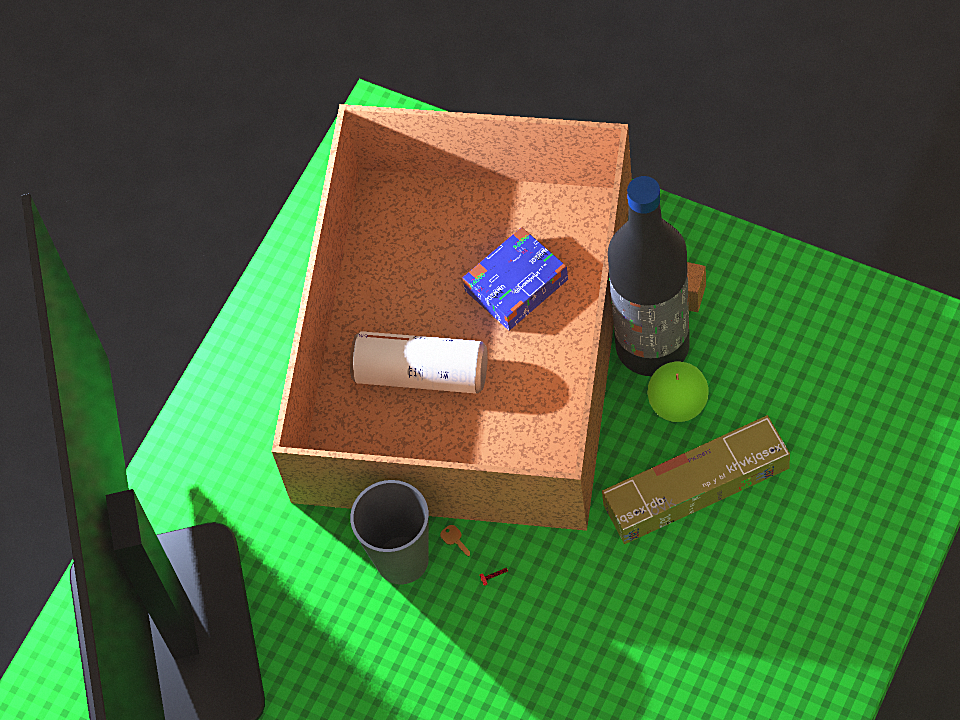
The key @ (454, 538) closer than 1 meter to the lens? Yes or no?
no
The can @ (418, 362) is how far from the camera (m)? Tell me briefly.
The can @ (418, 362) sits 2.51 meters from the camera.
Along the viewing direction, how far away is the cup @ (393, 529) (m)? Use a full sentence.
The distance from the camera to the cup @ (393, 529) comes out to 2.46 meters.
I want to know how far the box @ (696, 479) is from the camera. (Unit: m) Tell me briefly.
The box @ (696, 479) sits 2.44 meters from the camera.
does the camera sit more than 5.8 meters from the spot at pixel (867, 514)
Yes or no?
no
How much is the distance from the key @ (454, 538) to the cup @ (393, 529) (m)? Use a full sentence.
The actual distance between the key @ (454, 538) and the cup @ (393, 529) is close to 0.06 meters.
